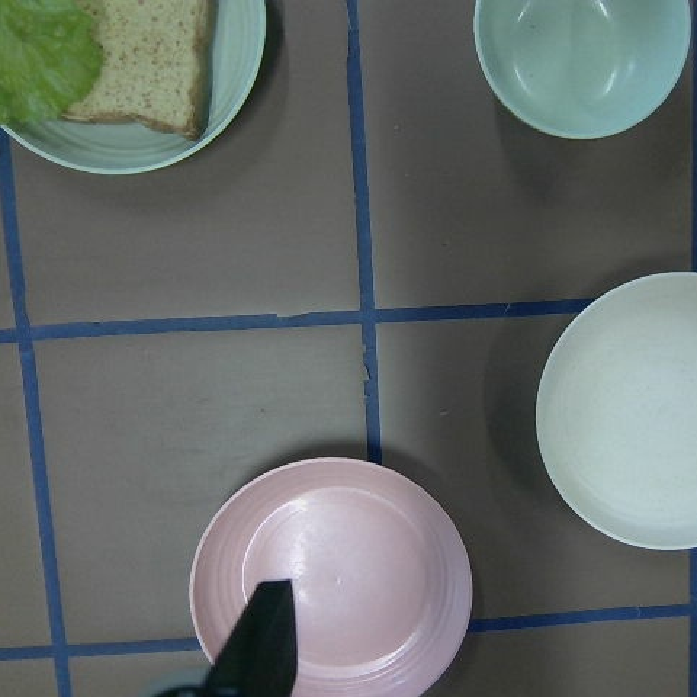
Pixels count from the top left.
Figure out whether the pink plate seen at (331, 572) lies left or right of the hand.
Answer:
Left.
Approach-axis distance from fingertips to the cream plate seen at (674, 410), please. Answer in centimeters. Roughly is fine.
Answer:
34 cm along the approach axis.
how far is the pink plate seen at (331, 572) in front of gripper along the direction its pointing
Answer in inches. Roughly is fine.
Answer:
Close to 13 in.
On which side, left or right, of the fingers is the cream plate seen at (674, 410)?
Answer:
For the cream plate seen at (674, 410), it's right.
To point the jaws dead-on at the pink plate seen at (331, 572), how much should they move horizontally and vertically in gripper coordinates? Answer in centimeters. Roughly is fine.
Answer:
Shift 10 cm to the left and 15 cm down.
